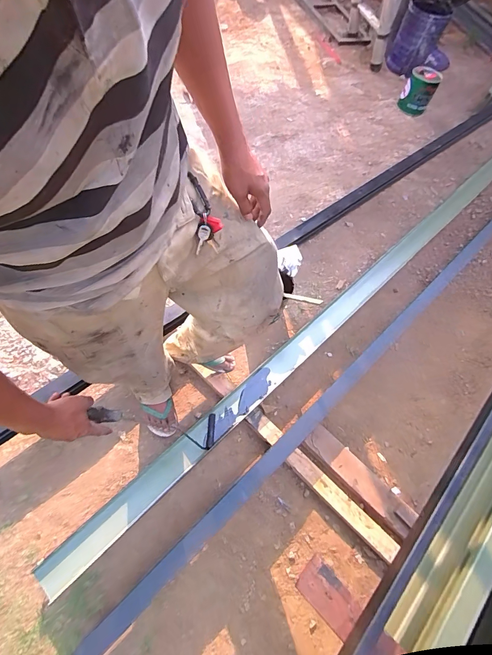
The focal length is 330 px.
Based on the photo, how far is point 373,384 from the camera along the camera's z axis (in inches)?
53.19

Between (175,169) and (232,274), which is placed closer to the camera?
(175,169)

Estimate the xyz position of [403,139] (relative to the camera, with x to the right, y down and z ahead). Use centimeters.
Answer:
(96.8, -115.6, 205.4)

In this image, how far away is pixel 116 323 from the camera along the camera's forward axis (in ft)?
1.720

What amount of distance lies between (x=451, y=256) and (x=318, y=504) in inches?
51.60

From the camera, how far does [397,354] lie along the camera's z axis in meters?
1.432

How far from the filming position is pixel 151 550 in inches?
39.03

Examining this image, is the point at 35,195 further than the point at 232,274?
No

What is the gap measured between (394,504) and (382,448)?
0.182 m

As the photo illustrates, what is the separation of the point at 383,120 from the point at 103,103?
2511mm

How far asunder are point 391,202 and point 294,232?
65.7 cm

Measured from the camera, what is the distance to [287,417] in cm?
124.0

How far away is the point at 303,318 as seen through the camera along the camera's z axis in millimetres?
1397

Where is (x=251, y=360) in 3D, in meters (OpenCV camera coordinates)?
(0.019, 0.130, 1.299)

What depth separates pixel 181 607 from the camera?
0.961 meters

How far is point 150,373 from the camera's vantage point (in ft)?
2.361

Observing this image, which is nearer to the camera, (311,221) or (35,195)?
(35,195)

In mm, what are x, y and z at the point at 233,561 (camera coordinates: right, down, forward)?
(-40, 722, 1034)

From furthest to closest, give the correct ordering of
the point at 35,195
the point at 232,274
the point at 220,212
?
1. the point at 232,274
2. the point at 220,212
3. the point at 35,195

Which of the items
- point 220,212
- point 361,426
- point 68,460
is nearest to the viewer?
point 220,212

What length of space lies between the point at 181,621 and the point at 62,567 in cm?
36.7

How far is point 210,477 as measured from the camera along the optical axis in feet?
3.657

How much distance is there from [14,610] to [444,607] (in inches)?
45.83
